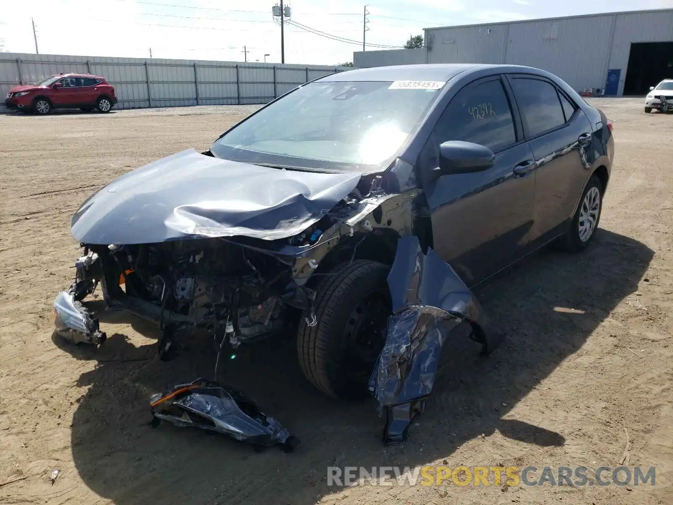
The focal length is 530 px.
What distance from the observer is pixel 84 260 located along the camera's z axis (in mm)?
3453

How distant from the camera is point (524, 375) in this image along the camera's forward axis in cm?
335

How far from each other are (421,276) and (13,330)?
9.78 feet

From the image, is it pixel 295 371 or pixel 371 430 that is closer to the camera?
pixel 371 430

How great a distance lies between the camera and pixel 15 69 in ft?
80.8

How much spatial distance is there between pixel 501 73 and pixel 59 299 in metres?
3.64

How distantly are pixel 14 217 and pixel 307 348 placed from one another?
5.23 metres

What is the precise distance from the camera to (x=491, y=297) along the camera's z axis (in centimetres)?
446

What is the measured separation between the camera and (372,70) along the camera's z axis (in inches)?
168

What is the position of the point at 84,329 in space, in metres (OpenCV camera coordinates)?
(-1.60, 0.49, 3.36)

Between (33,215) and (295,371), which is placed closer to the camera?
(295,371)

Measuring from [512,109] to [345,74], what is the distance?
1.35 meters

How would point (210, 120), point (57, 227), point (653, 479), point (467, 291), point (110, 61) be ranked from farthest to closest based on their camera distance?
point (110, 61)
point (210, 120)
point (57, 227)
point (467, 291)
point (653, 479)

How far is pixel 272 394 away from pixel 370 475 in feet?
2.91

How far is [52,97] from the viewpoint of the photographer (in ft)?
69.6

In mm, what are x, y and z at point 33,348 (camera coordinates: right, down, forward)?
(-2078, 655, 3629)

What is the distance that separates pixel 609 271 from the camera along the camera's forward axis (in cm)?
499

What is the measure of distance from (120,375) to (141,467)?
93 centimetres

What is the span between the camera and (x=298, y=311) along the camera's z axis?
2996mm

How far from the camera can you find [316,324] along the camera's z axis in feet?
8.95

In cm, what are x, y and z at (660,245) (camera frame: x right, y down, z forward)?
(347, -7, 569)

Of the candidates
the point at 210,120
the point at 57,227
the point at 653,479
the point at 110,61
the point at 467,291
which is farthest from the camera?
the point at 110,61

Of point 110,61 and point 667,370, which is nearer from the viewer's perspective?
point 667,370
